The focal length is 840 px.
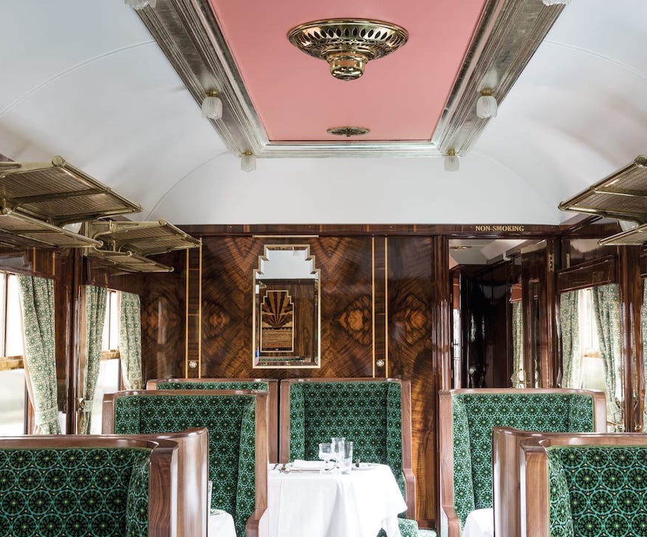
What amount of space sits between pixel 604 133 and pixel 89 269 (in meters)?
3.68

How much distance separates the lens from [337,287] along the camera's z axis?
7500mm

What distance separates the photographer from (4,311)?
5.06 metres

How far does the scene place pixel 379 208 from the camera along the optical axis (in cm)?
743

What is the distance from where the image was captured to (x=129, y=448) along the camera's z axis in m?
2.64

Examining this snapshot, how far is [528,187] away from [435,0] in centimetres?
402

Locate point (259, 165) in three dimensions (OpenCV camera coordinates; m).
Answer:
(-0.56, -0.91, 7.40)

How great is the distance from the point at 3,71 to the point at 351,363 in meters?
4.19

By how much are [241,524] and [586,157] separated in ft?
11.6

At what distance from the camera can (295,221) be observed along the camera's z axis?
7477 mm

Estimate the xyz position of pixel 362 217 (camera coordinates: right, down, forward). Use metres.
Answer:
(0.34, -0.46, 7.45)

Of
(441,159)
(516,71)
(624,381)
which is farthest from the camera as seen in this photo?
(441,159)

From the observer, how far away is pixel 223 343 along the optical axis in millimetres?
7497

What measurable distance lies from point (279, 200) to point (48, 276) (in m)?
2.53

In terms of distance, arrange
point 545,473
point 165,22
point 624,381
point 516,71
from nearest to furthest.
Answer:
point 545,473 → point 165,22 → point 516,71 → point 624,381

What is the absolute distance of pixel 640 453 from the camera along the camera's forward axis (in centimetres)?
263

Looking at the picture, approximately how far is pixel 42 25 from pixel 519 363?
6569mm

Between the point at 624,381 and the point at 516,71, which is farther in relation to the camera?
the point at 624,381

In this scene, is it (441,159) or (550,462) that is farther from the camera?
(441,159)

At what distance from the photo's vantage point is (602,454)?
8.59 ft

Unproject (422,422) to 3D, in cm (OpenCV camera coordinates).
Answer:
(86, 134, 732)

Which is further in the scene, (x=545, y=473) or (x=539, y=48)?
(x=539, y=48)

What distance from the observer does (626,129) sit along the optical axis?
5.16 m
